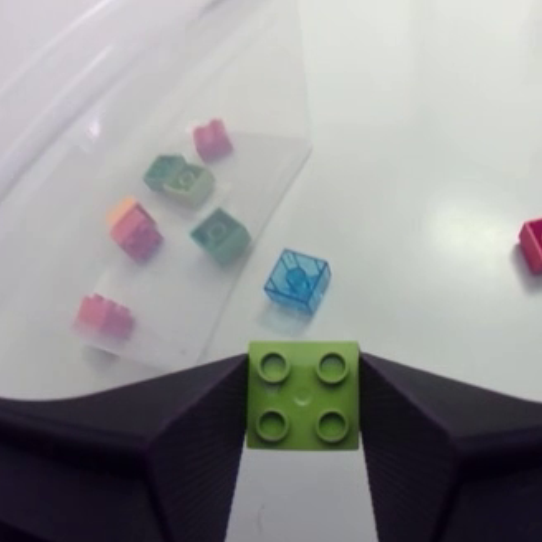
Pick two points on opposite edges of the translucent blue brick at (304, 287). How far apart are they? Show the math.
True span ~ 3.8 cm
Edge pixels: (271, 271), (323, 297)
Apparent span = sqrt((323 - 271)**2 + (297 - 271)**2) = 58 px
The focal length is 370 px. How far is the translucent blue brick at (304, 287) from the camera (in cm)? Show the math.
Depth = focal length * true span / apparent span = 370 * 3.8 / 58 = 24.2 cm
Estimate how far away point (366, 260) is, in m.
0.26
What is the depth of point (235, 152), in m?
0.21
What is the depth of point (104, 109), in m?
0.11
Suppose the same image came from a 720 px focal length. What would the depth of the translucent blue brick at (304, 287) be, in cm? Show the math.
Depth = focal length * true span / apparent span = 720 * 3.8 / 58 = 47.2 cm
